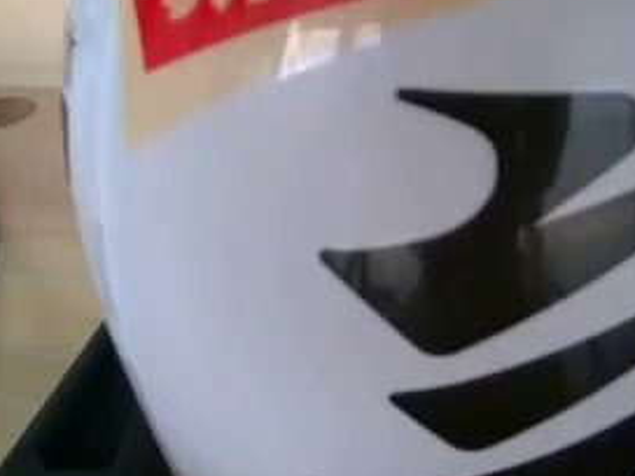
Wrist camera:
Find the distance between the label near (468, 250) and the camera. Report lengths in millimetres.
about 57 millimetres
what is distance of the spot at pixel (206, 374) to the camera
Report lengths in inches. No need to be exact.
about 3 inches
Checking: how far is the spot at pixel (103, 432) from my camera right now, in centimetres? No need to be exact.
about 9 centimetres
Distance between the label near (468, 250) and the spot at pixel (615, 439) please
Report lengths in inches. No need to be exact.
about 1 inch
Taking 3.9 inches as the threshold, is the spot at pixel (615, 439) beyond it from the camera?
no
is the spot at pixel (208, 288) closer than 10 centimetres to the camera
yes
